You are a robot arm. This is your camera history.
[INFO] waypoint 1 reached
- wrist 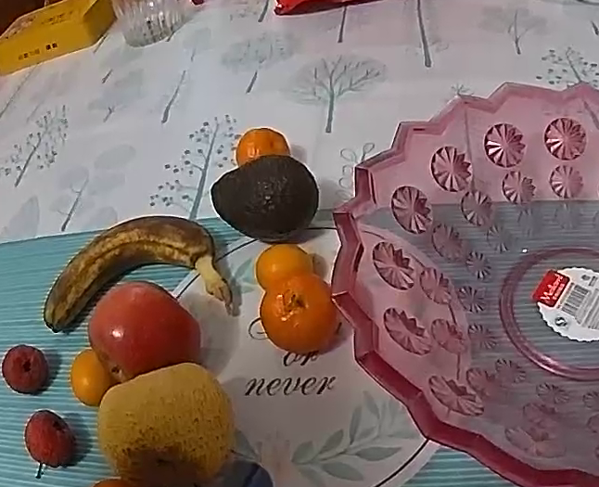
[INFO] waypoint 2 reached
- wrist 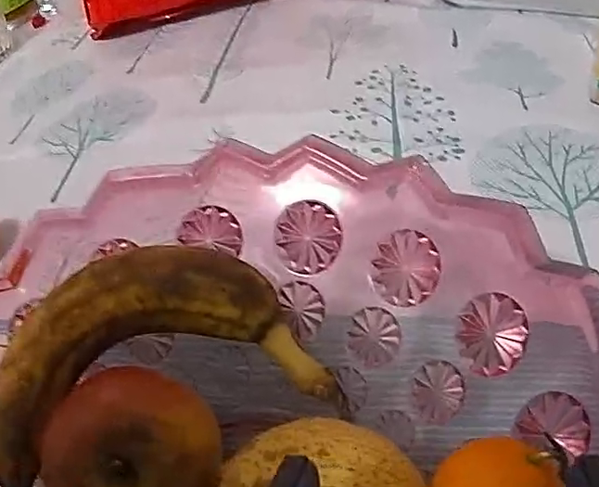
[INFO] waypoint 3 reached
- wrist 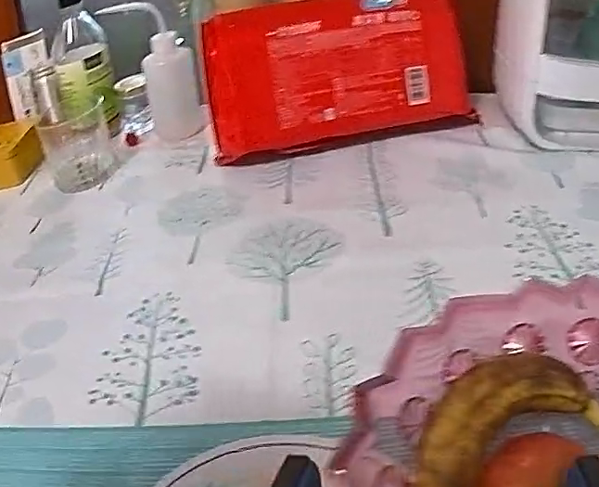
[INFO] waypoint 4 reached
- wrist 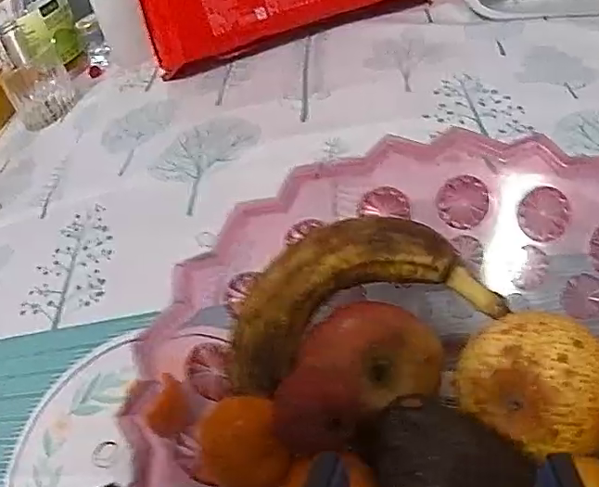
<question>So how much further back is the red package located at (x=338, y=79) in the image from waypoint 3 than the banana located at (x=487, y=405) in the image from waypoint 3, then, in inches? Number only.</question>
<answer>12.4</answer>
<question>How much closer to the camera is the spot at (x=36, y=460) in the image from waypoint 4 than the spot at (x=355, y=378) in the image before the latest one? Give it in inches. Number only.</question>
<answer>2.1</answer>
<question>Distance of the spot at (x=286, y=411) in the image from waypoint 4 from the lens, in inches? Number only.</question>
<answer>7.9</answer>
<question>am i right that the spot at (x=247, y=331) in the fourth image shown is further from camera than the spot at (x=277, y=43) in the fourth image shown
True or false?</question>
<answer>False.</answer>
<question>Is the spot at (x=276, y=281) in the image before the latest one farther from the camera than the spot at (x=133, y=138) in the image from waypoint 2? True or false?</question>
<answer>True.</answer>
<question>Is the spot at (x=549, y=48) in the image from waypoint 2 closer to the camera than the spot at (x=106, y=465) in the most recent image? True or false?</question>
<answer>False.</answer>
